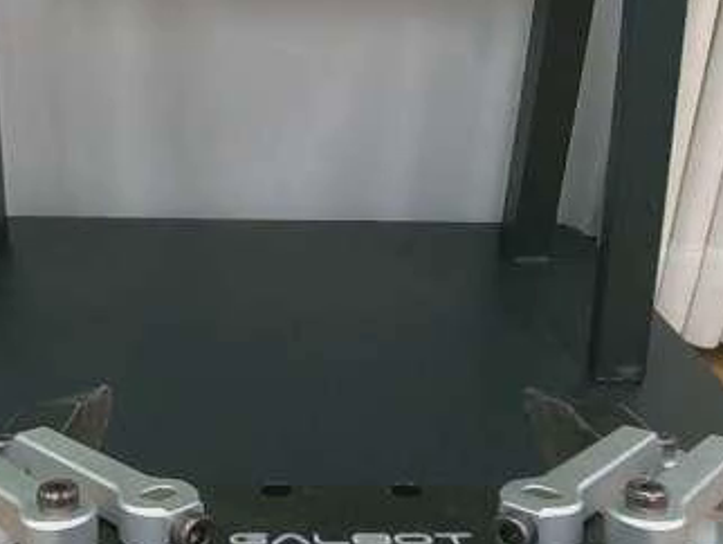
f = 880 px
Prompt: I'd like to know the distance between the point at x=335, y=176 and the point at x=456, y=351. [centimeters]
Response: 29.0

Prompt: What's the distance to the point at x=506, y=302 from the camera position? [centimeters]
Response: 79.1

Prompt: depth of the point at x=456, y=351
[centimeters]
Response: 71.4

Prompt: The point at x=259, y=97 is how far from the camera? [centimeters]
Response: 88.2

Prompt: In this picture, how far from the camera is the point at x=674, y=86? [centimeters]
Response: 63.5

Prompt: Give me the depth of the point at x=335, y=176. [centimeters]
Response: 93.0

